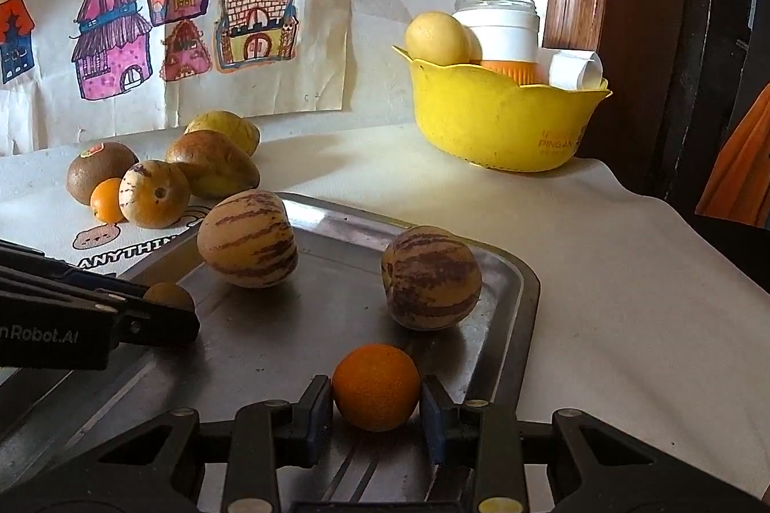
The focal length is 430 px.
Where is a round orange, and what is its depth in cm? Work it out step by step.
Location: (376, 383)
Opposite edges: (376, 344), (376, 431)
Size in the image = 431 - 344 = 87 px
True size ~ 2.9 cm
Distance from the camera = focal length * true size / size in the image = 430 * 2.9 / 87 = 14.3 cm
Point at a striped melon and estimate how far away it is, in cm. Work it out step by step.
Location: (433, 277)
Opposite edges: (422, 226), (442, 329)
Size in the image = sqrt((442 - 422)**2 + (329 - 226)**2) = 105 px
True size ~ 4.8 cm
Distance from the camera = focal length * true size / size in the image = 430 * 4.8 / 105 = 19.7 cm
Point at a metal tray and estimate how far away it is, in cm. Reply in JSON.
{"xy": [261, 344], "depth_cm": 19.3}
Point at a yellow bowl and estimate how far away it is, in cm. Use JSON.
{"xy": [474, 112], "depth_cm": 33.1}
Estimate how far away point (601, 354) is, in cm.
19.8
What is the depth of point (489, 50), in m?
0.326
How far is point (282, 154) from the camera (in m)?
0.389
